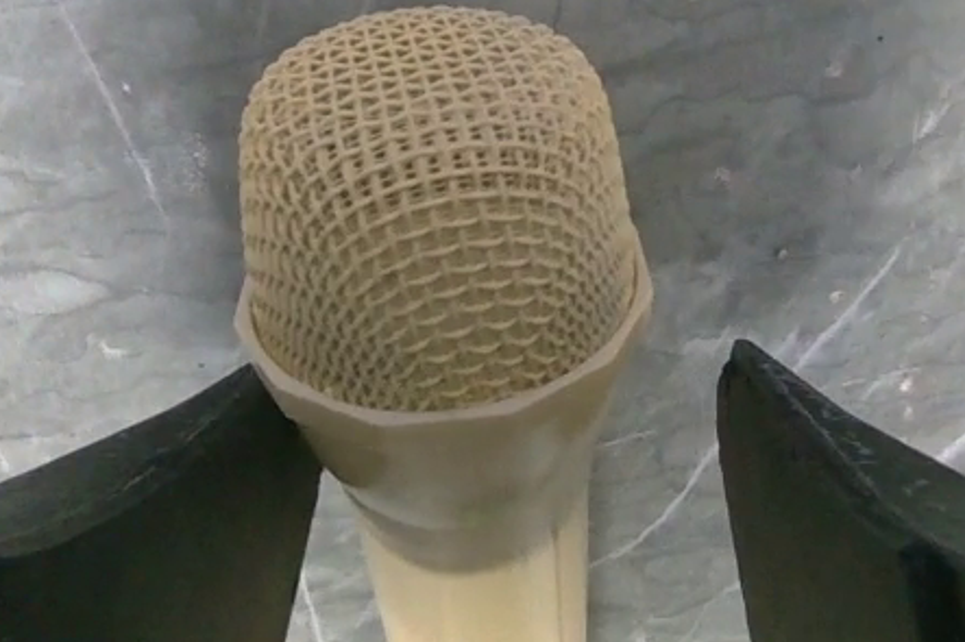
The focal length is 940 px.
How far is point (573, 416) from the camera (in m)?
0.107
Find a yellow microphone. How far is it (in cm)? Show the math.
Position in the image: (445, 303)
Opposite edges: (265, 378), (613, 387)
Span in the image = √((613 - 265)² + (387 - 378)²) = 348 px
True span ≈ 3.9 cm
Depth = focal length × true span / span in the image = 940 × 3.9 / 348 = 10.5 cm
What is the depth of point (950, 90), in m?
0.139
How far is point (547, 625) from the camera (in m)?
0.143
